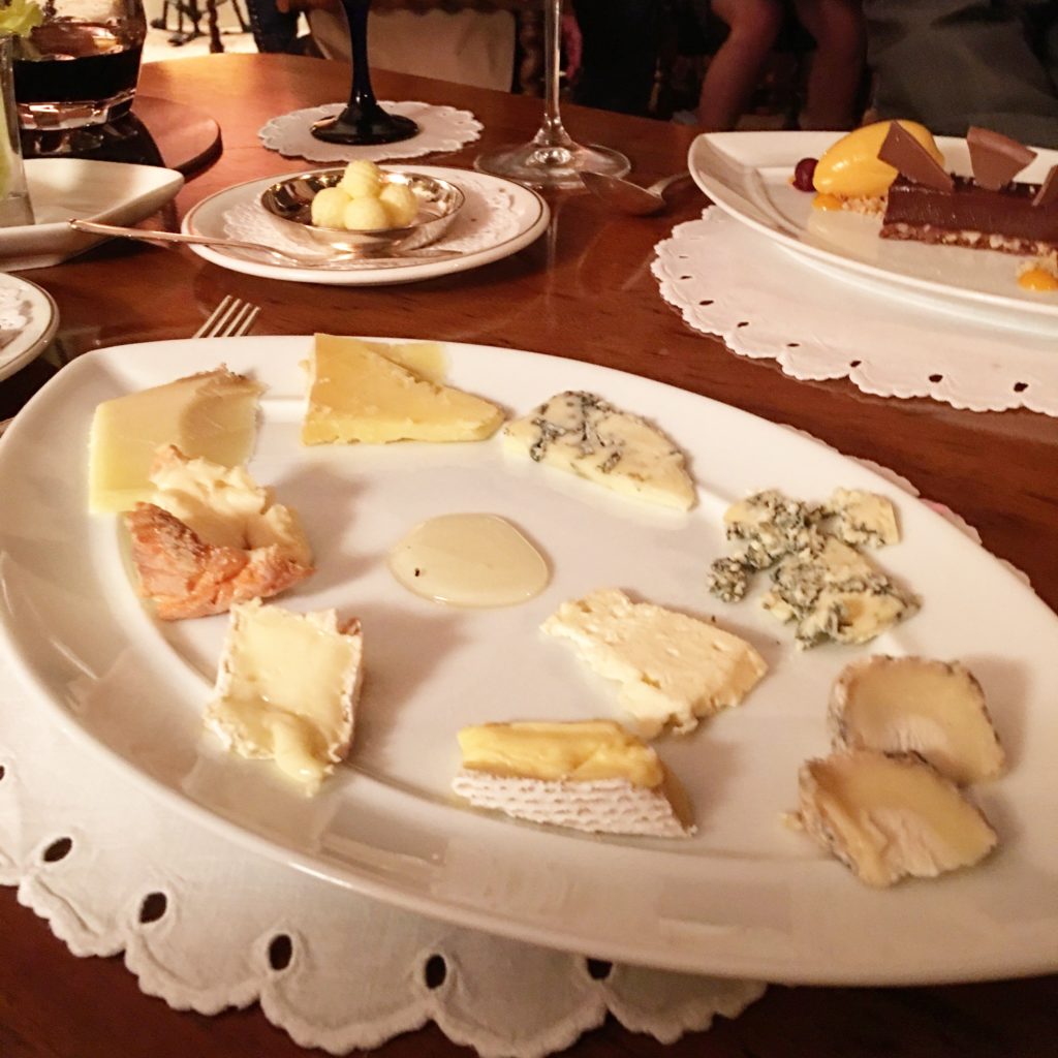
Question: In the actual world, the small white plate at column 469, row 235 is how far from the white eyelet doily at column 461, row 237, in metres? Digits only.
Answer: 0.004

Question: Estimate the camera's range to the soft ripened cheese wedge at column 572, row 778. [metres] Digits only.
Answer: 0.398

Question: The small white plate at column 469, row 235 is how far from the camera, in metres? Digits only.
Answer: 0.642

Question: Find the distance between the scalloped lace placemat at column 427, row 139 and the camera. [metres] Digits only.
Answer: 0.788

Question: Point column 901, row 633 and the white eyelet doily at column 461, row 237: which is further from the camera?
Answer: white eyelet doily at column 461, row 237

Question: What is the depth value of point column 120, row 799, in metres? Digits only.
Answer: 0.409

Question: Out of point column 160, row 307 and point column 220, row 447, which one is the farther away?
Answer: point column 160, row 307

